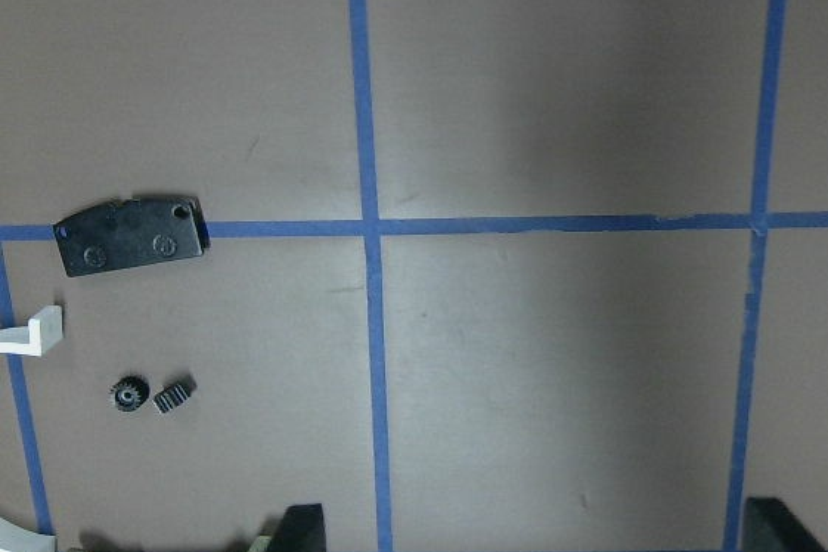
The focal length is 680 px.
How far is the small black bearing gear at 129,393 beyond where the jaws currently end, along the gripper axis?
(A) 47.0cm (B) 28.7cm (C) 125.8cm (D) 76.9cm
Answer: (B)
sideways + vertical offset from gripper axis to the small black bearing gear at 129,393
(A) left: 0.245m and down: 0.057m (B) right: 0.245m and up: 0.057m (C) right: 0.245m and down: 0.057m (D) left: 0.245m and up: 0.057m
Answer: (A)
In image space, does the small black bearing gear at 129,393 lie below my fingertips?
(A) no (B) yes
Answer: (A)
